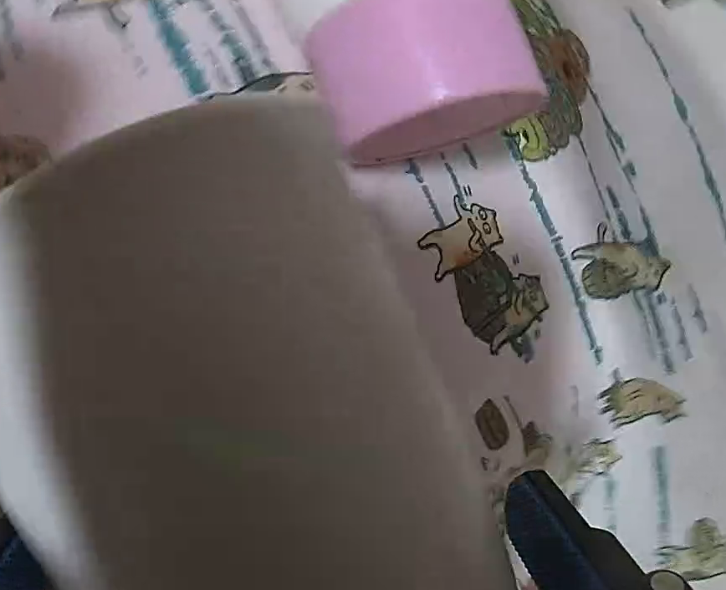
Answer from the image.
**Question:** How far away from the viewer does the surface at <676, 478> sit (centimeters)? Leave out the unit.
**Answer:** 20.5

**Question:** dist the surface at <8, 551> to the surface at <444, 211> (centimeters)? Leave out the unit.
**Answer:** 16.5

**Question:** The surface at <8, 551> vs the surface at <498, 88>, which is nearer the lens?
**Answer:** surface at <8, 551>

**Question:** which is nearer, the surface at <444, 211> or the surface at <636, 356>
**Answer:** surface at <444, 211>

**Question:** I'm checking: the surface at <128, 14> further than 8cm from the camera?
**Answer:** Yes.

